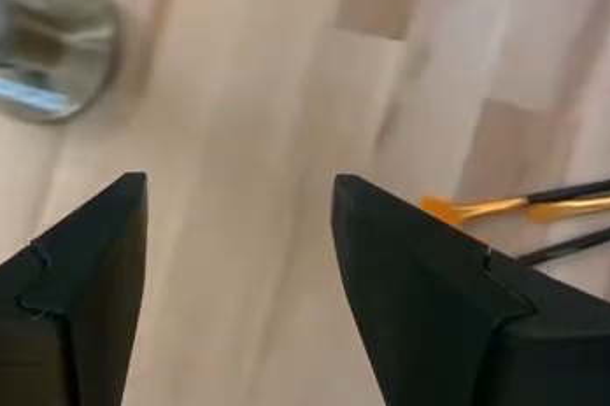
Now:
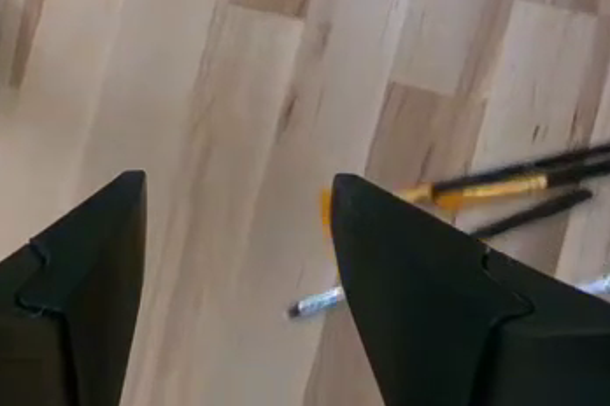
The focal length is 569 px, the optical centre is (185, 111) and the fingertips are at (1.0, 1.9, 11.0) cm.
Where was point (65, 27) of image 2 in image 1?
[184, 45]
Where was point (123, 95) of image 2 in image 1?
[234, 106]
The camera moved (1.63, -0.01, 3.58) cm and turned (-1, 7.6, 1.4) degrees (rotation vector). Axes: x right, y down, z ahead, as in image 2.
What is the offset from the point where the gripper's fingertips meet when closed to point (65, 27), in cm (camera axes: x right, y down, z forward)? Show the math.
In image 1: (184, 45)
Lens distortion: small
With the camera's turn undone = (184, 45) rotated by (1, -7.6, -1.4) degrees = (106, 35)
Disparity in x = 106 - 65 = 41 px
Pixels from centre = 106 - 185 = -79 px
Depth = (focal length × move right - pixels from centre × move ahead) / disparity = (569 × 1.63 - (-79) × 3.58) / 41 = (927.47 - (-282.82)) / 41 = 1210.29 / 41 = 29.5 cm
Right of the camera = (x - centre x) × depth / focal length = (65 - 185) × 29.5 / 569 = -6.2 cm
Down from the camera = (y - centre y) × depth / focal length = (27 - 111) × 29.5 / 569 = -4.4 cm
Offset = (right, down, depth) - fingertips = (-6.2, -4.4, 29.5) - (1.0, 1.9, 11.0) = (-7.2, -6.3, 18.5) cm
Is that point where the fingertips would close? no
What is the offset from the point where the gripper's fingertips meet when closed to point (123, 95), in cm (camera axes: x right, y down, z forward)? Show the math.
In image 1: (234, 106)
Lens distortion: small
With the camera's turn undone = (234, 106) rotated by (1, -7.6, -1.4) degrees = (158, 96)
Disparity in x = 158 - 123 = 35 px
Pixels from centre = 158 - 185 = -27 px
Depth = (focal length × move right - pixels from centre × move ahead) / disparity = (569 × 1.63 - (-27) × 3.58) / 35 = (927.47 - (-96.66)) / 35 = 1024.13 / 35 = 29.3 cm
Right of the camera = (x - centre x) × depth / focal length = (123 - 185) × 29.3 / 569 = -3.2 cm
Down from the camera = (y - centre y) × depth / focal length = (95 - 111) × 29.3 / 569 = -0.8 cm
Offset = (right, down, depth) - fingertips = (-3.2, -0.8, 29.3) - (1.0, 1.9, 11.0) = (-4.2, -2.7, 18.3) cm
Is that point where the fingertips would close? no
